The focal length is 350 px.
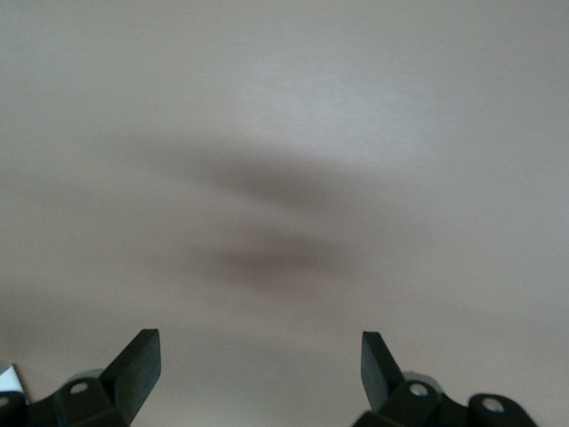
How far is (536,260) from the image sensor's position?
33.2 cm

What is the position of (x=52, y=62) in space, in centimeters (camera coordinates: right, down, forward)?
(-21.3, -13.8, 31.0)

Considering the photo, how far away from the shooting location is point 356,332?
35.7 cm

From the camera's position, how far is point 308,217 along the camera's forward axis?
13.09 inches

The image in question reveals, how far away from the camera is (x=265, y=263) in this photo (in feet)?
1.131

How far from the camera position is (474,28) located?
0.290m

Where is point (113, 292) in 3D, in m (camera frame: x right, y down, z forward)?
(-0.182, 0.081, 0.359)

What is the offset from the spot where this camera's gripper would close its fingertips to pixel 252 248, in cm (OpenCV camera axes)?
(-2.4, -2.6, 17.8)

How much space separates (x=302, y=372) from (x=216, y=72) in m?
0.315

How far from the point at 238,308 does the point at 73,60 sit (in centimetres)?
28.1

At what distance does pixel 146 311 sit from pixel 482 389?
369mm

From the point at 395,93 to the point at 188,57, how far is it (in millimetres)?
187

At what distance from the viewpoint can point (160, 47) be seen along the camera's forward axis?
0.996ft

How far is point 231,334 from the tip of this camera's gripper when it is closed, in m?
0.216

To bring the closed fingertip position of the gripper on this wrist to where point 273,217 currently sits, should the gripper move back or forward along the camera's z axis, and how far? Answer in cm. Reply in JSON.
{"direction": "forward", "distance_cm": 17.0}

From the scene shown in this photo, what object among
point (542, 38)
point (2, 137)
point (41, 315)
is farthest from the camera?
point (41, 315)

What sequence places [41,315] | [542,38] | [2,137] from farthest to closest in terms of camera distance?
[41,315]
[2,137]
[542,38]

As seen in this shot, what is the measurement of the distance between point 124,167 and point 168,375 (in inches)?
9.07

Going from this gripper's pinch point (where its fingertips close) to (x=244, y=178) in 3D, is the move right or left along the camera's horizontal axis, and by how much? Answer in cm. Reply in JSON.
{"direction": "left", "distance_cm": 3.0}

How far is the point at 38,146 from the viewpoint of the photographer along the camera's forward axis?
0.327 m

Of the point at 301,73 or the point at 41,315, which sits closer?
the point at 301,73

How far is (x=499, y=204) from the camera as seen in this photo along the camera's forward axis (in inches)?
12.67

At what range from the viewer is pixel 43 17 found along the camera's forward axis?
0.990ft

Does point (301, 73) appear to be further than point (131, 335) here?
No

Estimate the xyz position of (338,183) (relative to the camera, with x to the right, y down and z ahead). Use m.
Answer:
(0.048, -0.029, 0.324)

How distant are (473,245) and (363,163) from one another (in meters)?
0.135

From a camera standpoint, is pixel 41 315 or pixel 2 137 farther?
pixel 41 315
